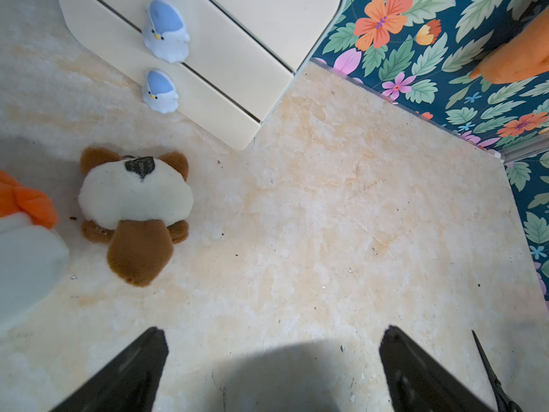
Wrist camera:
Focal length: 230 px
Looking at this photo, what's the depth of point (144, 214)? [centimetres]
Estimated at 16.5 cm.
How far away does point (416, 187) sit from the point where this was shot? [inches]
15.7 in.
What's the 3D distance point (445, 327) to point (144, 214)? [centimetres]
Around 41.8 cm.
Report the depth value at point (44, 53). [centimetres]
Close to 19.5 cm.
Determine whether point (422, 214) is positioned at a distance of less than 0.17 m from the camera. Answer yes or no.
no
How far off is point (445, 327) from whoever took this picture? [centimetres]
Its depth is about 33.5 cm.
